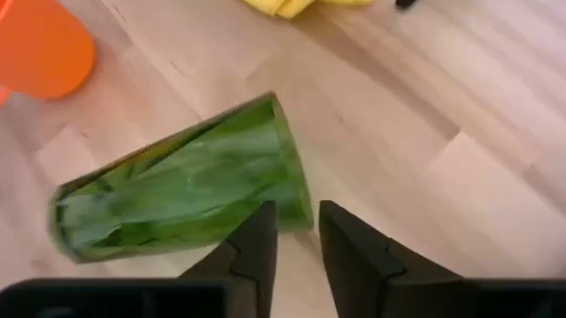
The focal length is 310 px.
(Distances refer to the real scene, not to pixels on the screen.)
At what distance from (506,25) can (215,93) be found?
0.242 meters

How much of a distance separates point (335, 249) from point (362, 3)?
0.792 feet

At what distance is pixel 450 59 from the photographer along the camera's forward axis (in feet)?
0.824

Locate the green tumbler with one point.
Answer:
[179,195]

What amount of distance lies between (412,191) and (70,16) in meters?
0.306

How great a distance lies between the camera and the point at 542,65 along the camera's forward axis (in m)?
0.243

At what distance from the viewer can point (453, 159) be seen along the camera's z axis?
23.4 centimetres

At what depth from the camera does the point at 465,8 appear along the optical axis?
26.0 centimetres

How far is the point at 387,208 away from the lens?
0.231m

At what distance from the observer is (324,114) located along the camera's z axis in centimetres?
25.1

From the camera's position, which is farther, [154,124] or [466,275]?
[154,124]

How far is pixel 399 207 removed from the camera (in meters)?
0.230

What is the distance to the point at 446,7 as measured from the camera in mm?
261

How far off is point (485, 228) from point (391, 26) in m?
0.173

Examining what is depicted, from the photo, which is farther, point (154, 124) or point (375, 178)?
point (154, 124)

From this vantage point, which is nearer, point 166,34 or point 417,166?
point 417,166

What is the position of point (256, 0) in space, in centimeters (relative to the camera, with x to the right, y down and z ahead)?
(-2.2, -13.3, 26.0)

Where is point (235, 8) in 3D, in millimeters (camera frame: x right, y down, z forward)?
(-43, -137, 282)
